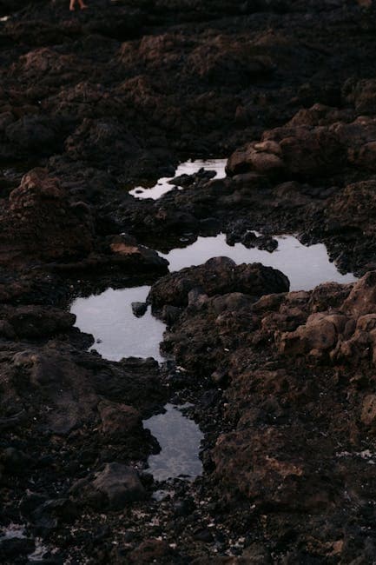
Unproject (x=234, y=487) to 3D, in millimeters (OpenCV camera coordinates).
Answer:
(296, 1289, 6359)

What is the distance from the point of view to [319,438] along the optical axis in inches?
269

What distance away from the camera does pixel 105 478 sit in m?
6.43

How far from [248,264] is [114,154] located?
595 centimetres

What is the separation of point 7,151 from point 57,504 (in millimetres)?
10528

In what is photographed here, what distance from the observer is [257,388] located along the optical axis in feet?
24.6

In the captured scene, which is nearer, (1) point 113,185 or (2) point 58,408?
(2) point 58,408

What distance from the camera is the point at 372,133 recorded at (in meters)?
13.7

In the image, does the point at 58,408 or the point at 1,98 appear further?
the point at 1,98

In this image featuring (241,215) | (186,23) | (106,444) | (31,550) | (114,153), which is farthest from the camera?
(186,23)

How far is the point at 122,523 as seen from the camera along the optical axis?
612 cm

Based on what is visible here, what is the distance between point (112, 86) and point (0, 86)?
6.68 feet

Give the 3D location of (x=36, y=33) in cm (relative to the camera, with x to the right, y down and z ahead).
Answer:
(-345, -565, 2291)

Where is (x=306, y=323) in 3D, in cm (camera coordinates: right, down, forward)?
(92, 32, 779)

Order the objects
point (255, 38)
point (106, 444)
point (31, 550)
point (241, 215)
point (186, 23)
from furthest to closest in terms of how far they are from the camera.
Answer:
point (186, 23) → point (255, 38) → point (241, 215) → point (106, 444) → point (31, 550)

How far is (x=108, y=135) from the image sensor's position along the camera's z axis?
15375 millimetres

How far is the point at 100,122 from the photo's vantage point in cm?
1587

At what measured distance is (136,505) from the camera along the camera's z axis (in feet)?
20.8

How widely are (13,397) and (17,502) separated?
110 cm

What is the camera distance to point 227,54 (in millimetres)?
18875

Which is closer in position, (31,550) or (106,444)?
(31,550)

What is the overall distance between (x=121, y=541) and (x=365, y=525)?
4.70ft

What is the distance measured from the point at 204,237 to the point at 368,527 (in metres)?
6.65
